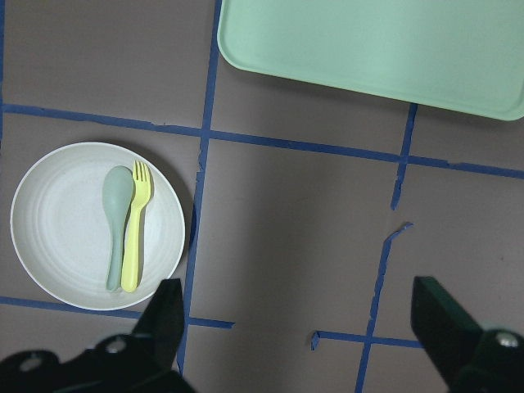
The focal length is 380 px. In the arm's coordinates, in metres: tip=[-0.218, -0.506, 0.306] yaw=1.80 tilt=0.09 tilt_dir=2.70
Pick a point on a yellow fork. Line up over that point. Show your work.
Yellow fork: pixel (141, 171)
Spot straight below the gripper: (270, 192)
Offset right in the image: about -0.148 m
Offset up in the image: about 0.028 m
Image right, in the arm's axes = (cos(yaw), sin(yaw)) = (cos(1.80), sin(1.80)) = (-0.227, 0.974)
Image up, in the arm's axes = (-sin(yaw), cos(yaw)) = (-0.974, -0.227)
Move = offset right * image right + offset up * image up = -0.148 * (-0.227, 0.974) + 0.028 * (-0.974, -0.227) = (0.006, -0.151) m
Goal = tip + move = (-0.218, -0.506) + (0.006, -0.151) = (-0.212, -0.657) m
Length of the move = sqrt(0.006^2 + (-0.151)^2) = 0.151 m
Lined up before the move (within 0.02 m)? 0.151 >= 0.02, so no
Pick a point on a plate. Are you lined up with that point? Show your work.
Plate: pixel (60, 237)
Spot straight below the gripper: (270, 192)
Offset right in the image: about -0.255 m
Offset up in the image: about -0.050 m
Image right, in the arm's axes = (cos(yaw), sin(yaw)) = (cos(1.80), sin(1.80)) = (-0.227, 0.974)
Image up, in the arm's axes = (-sin(yaw), cos(yaw)) = (-0.974, -0.227)
Move = offset right * image right + offset up * image up = -0.255 * (-0.227, 0.974) + (-0.050) * (-0.974, -0.227) = (0.107, -0.237) m
Goal = tip + move = (-0.218, -0.506) + (0.107, -0.237) = (-0.111, -0.743) m
Length of the move = sqrt(0.107^2 + (-0.237)^2) = 0.260 m
Lined up (within 0.02 m)? 0.260 >= 0.02, so no
